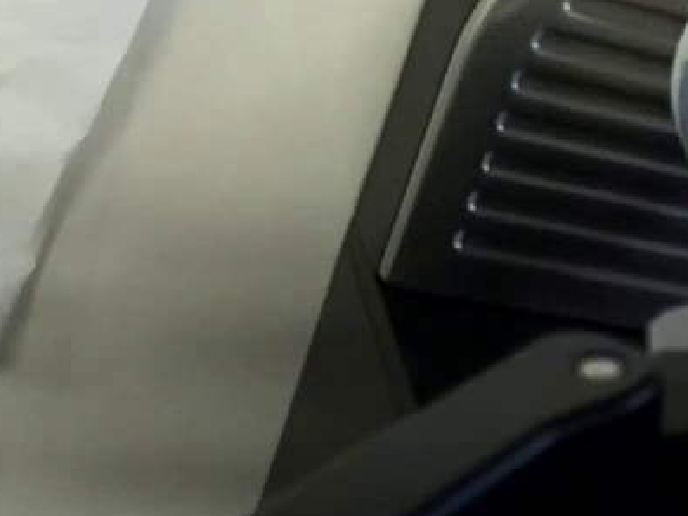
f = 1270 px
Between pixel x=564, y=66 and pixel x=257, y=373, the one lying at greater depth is pixel x=257, y=373.
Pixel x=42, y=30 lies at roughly 30.0 cm from the camera.
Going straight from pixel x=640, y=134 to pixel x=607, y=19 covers 3.1 cm.
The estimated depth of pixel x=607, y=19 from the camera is 28.2 cm.
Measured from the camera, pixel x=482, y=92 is 28.8 cm away.
